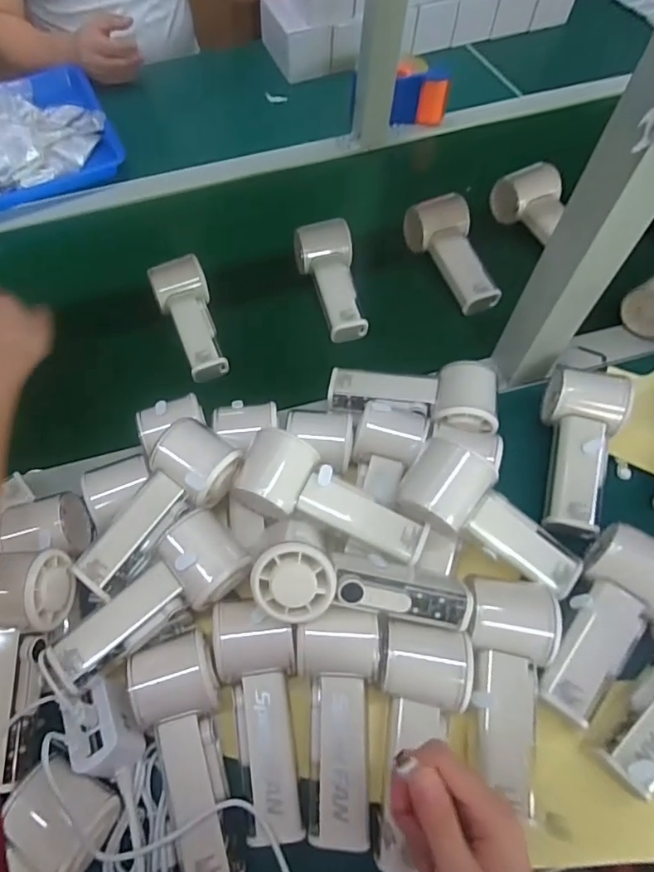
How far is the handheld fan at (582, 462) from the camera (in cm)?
45.1
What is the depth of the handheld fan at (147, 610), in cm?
37.2
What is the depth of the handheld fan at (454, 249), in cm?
58.8
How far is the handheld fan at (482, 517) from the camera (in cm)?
39.6
